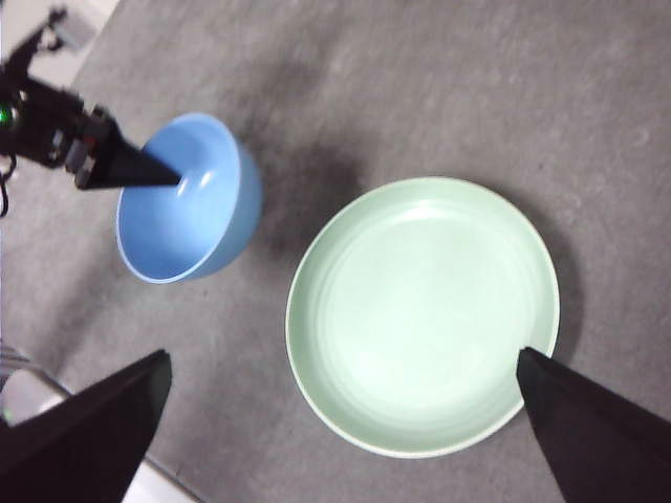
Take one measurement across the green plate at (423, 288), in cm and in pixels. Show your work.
Physical span ≈ 19.7 cm
Opposite edges: (351, 442), (491, 191)
Span in pixels = √((491 − 351)² + (442 − 191)²) = 287 px
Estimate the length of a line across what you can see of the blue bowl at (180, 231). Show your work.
Physical span ≈ 12.9 cm
Opposite edges: (151, 282), (229, 131)
Span in pixels = √((229 − 151)² + (282 − 131)²) = 170 px
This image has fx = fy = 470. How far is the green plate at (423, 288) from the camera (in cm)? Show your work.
Distance from the camera = focal length × physical span / span in pixels = 470 × 19.7 / 287 = 32.3 cm
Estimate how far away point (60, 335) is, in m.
0.54
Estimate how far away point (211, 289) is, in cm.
45.9
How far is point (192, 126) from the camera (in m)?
0.39
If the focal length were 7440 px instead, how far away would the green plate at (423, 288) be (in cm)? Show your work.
Distance from the camera = focal length × physical span / span in pixels = 7440 × 19.7 / 287 = 510.7 cm
